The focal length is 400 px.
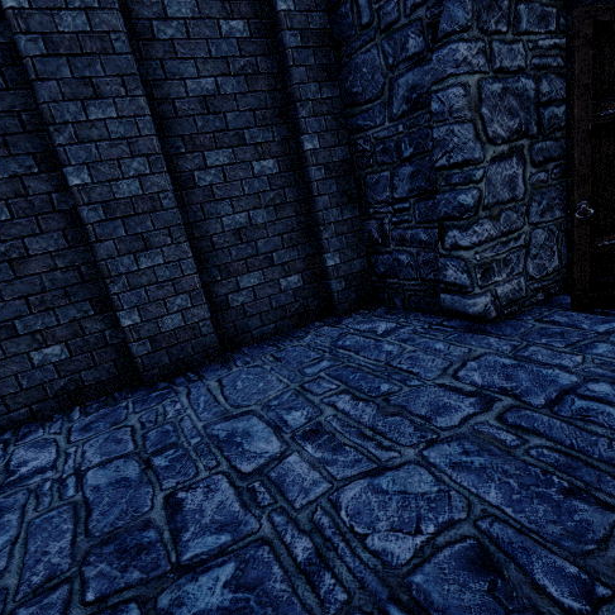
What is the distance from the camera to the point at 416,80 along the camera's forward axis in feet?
14.4

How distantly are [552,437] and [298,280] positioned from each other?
390 centimetres

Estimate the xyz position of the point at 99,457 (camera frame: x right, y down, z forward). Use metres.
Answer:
(-1.73, 1.26, 3.29)

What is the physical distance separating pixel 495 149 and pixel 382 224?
1.73 m

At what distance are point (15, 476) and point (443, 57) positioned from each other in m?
5.14

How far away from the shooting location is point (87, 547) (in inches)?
88.9

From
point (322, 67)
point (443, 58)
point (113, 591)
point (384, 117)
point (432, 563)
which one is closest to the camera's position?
point (432, 563)

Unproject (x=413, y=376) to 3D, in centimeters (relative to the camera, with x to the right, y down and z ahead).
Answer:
(94, 63, 354)

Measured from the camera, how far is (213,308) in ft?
17.1

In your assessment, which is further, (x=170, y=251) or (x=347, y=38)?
(x=347, y=38)

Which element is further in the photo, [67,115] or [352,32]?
[352,32]

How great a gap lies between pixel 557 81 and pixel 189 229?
13.9ft

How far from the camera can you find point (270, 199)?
5.41m

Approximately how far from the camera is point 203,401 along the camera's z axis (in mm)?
3961

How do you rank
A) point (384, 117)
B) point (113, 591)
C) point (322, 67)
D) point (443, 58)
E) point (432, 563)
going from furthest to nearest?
point (322, 67) → point (384, 117) → point (443, 58) → point (113, 591) → point (432, 563)

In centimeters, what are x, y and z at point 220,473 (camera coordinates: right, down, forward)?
(-60, 116, 270)

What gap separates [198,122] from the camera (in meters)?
4.91

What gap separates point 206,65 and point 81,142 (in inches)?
67.1

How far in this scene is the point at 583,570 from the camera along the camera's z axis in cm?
153

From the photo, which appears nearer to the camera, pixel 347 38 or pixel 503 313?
pixel 503 313

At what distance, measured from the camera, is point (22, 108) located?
4.14 meters

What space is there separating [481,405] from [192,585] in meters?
2.17

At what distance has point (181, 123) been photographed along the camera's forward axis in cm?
483
